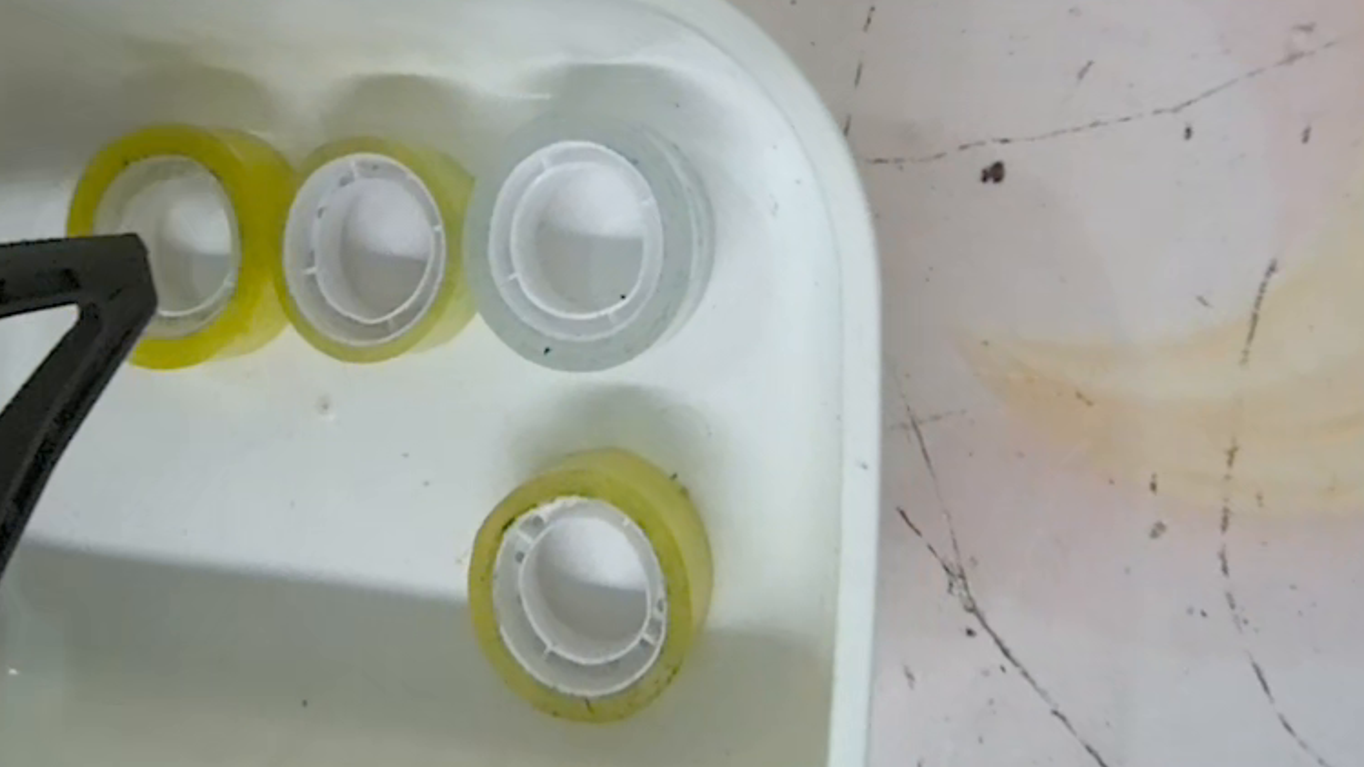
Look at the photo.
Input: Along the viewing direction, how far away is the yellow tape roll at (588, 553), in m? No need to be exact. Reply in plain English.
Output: The camera sees the yellow tape roll at (588, 553) at a depth of 0.25 meters.
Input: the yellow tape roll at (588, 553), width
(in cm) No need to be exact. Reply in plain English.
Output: To fit around the yellow tape roll at (588, 553), the fingers should spread 5 centimeters.
